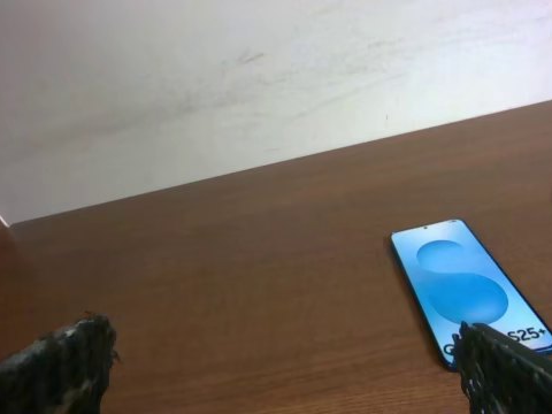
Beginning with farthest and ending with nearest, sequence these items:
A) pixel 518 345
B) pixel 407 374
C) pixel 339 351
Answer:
pixel 339 351 → pixel 407 374 → pixel 518 345

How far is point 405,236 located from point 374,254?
1.42 inches

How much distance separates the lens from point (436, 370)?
25.2 centimetres

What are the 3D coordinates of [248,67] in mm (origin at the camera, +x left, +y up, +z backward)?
(40, 210, -562)

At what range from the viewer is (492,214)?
14.75 inches

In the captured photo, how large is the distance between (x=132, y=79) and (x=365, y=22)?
1.169 feet

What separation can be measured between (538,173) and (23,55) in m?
0.721

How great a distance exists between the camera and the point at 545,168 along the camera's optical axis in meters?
0.416

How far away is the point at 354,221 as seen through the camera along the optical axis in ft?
1.409

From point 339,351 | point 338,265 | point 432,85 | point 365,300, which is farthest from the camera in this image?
point 432,85

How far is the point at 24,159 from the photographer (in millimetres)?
651

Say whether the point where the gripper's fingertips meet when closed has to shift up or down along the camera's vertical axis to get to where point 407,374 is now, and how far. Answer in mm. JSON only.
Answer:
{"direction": "down", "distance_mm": 83}

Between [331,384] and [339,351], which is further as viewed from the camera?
[339,351]

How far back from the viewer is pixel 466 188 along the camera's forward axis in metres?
0.427

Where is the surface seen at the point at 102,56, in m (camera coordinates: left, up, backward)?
(0.257, 0.224, -0.564)

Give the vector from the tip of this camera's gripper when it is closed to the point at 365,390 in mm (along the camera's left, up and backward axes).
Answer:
(-59, -93, -160)

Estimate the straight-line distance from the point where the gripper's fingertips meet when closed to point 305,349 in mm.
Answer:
220

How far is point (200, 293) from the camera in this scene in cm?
39.5

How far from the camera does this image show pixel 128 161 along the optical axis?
2.121 ft

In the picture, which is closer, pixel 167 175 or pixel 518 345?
pixel 518 345

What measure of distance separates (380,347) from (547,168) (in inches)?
12.23

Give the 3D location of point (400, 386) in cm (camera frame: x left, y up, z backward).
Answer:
(-8.5, -12.3, -24.9)

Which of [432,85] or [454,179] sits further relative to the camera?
[432,85]

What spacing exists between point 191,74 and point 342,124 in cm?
24.6

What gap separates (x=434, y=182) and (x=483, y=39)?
24.9 cm

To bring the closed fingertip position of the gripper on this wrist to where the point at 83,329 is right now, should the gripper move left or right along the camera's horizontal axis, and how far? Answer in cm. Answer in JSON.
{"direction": "left", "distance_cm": 4.6}

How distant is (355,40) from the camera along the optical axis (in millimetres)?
537
